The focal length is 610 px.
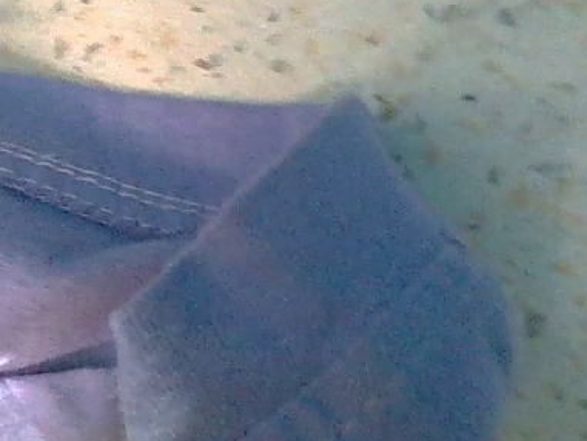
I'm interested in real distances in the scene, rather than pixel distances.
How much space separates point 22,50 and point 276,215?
56 millimetres

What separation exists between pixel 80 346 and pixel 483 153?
0.061 meters

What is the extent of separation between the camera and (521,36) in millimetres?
82

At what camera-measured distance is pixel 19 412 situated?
0.082 m

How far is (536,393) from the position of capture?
84 mm

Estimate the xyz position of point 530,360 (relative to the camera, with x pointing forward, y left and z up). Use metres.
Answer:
(0.084, -0.032, -0.019)

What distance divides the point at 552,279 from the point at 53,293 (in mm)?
67

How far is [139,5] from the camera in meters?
0.093

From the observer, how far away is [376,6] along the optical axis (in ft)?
0.280

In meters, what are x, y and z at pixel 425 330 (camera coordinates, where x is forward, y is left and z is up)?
(0.070, -0.015, -0.013)

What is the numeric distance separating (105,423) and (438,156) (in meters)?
0.060

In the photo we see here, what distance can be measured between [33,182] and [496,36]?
66 millimetres

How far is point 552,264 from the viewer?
3.26 inches

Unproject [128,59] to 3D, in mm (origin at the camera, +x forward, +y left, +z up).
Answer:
(94, 26, 25)

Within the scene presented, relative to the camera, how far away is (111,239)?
82 millimetres

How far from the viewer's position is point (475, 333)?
0.072 m

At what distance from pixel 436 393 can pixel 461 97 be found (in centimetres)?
3.9

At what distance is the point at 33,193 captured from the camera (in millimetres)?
83

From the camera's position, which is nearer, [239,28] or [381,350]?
[381,350]
